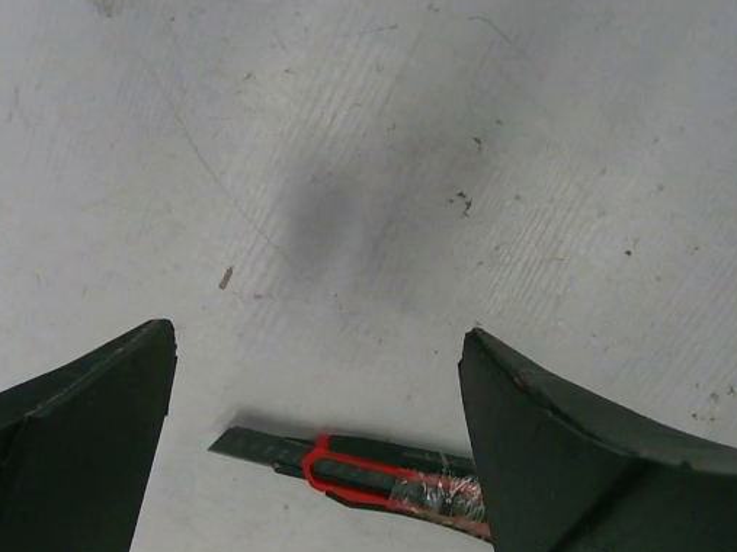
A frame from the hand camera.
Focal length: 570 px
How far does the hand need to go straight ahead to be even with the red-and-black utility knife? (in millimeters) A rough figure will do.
14 millimeters.
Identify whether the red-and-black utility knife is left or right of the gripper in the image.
Right.
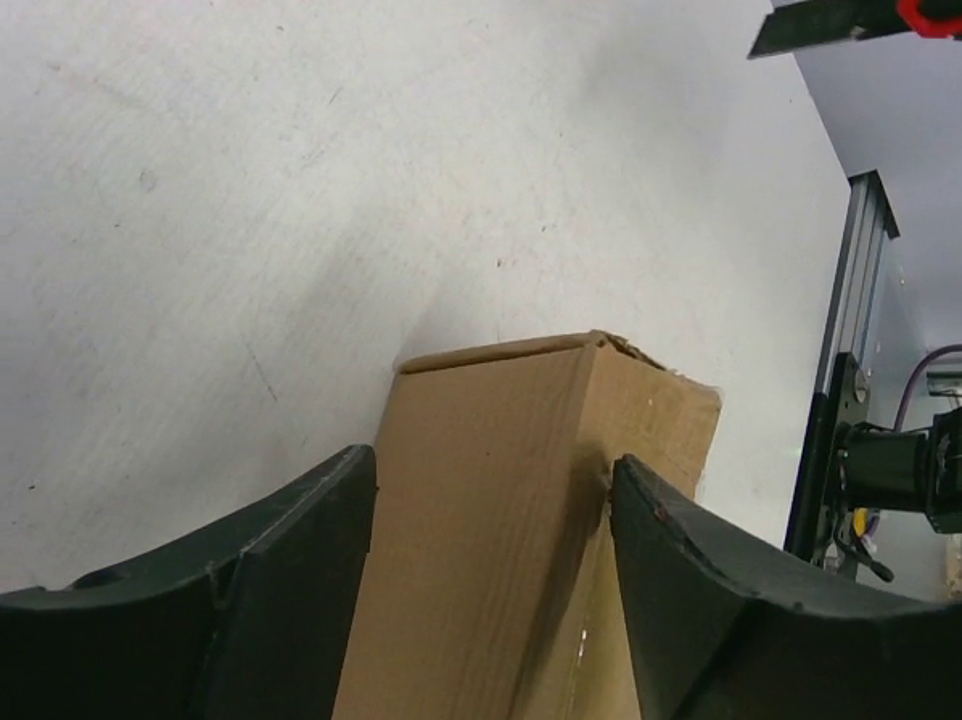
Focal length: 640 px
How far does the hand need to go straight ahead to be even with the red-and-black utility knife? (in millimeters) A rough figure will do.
139 millimeters.
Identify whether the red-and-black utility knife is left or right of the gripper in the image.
Right.
